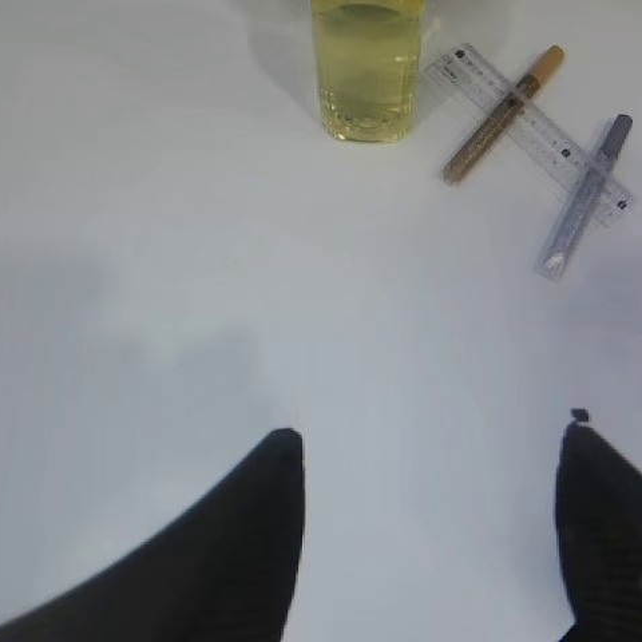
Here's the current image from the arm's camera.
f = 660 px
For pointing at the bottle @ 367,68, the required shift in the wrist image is up.
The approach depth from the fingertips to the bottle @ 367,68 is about 28.7 cm.
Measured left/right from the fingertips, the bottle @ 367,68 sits 3.3 cm to the left.
